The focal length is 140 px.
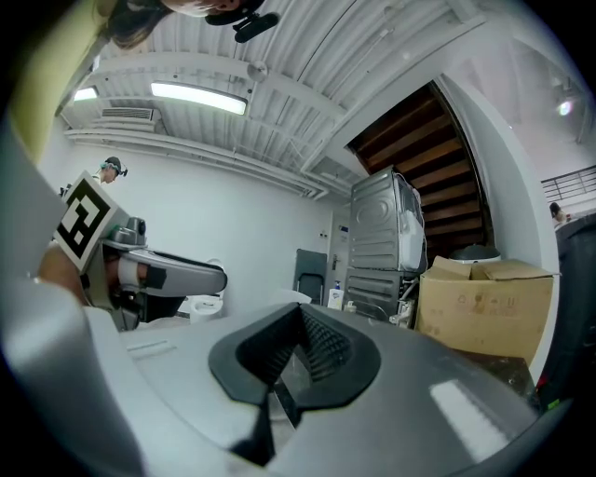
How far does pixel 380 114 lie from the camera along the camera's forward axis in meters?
1.040

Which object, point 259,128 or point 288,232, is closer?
point 259,128

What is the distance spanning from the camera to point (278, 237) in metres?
2.431

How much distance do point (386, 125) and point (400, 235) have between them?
4.378 feet

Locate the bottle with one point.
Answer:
(335, 296)

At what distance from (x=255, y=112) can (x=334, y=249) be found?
274.3 cm

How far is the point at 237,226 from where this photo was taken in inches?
84.50

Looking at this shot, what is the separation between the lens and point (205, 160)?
1.927 m

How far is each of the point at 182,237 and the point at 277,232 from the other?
1.511 metres

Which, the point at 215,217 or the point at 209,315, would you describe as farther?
the point at 215,217

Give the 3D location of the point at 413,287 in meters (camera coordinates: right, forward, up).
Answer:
(0.789, 0.793, -0.361)

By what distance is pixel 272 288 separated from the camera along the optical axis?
7.351 ft

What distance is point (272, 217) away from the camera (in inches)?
95.64

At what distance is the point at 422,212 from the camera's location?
1.081 meters

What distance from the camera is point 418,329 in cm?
42.4

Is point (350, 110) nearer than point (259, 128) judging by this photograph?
Yes

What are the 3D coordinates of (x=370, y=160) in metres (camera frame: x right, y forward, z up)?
(0.953, 1.684, 1.025)

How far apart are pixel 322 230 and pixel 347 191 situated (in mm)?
921
